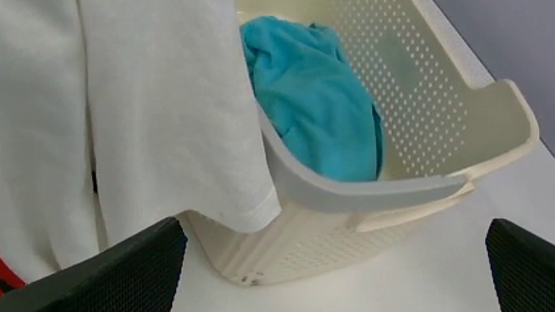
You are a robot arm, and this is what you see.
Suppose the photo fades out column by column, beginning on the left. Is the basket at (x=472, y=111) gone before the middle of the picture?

no

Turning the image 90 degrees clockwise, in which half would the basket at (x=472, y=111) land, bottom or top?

bottom

